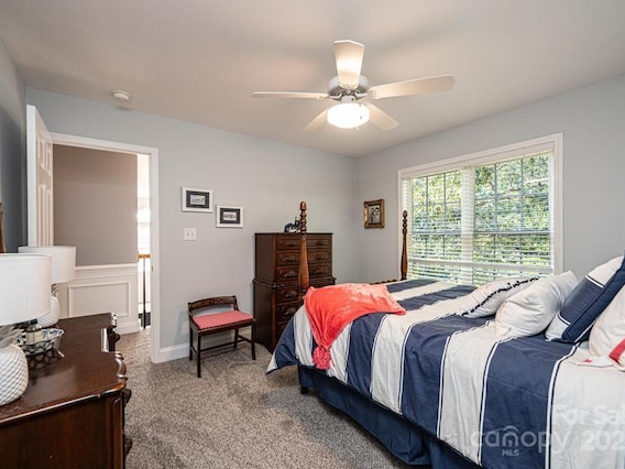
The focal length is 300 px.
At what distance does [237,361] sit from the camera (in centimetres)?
303

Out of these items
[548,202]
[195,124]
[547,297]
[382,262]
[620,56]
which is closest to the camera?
[547,297]

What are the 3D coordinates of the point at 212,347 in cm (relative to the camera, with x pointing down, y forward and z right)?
(121, 324, -107)

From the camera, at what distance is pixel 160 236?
3029 mm

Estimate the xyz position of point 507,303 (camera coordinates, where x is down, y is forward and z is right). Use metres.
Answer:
(0.36, 1.57, 1.02)

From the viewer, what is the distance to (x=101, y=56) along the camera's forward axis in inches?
79.4

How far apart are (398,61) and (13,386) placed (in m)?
2.50

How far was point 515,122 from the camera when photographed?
2837 millimetres

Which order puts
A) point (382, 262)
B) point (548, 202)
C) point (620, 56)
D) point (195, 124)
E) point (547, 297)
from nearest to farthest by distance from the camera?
point (547, 297)
point (620, 56)
point (548, 202)
point (195, 124)
point (382, 262)

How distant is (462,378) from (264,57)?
85.4 inches

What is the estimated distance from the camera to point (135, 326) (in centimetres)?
394

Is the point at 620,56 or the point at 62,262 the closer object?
the point at 62,262

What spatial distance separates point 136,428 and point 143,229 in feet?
14.9

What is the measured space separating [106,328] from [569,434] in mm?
2160

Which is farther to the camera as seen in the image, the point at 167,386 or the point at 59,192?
the point at 59,192

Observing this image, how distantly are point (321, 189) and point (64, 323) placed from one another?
10.4 feet

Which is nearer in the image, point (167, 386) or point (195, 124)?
point (167, 386)

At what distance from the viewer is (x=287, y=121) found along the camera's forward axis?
315 centimetres

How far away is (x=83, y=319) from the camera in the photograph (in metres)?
1.86

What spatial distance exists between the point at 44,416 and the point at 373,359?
1.41m

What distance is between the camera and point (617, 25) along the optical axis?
1.72 m

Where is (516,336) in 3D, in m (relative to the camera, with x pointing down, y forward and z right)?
(0.49, 1.46, 0.99)

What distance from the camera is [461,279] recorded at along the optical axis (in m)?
3.39
